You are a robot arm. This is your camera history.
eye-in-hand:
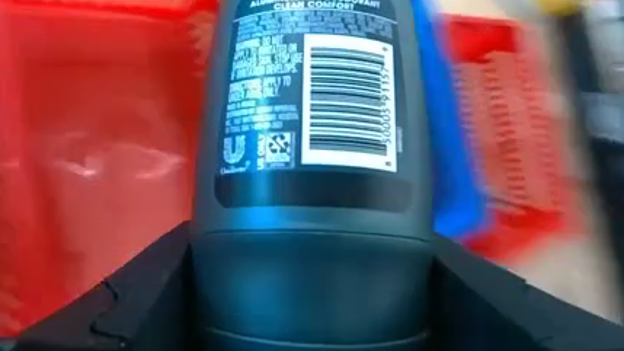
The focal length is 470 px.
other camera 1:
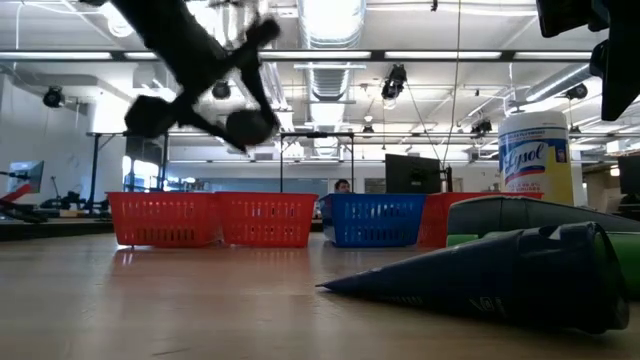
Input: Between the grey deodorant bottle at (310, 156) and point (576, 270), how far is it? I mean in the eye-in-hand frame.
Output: Roughly 541 mm
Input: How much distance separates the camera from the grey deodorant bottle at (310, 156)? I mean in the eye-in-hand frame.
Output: Roughly 79 mm
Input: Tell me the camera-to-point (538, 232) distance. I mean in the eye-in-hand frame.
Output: Roughly 391 mm
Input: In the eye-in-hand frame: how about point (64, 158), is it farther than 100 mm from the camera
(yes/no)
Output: Yes
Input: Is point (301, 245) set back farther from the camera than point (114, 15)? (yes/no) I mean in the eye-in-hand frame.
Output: No
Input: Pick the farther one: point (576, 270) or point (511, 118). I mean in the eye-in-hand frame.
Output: Point (576, 270)
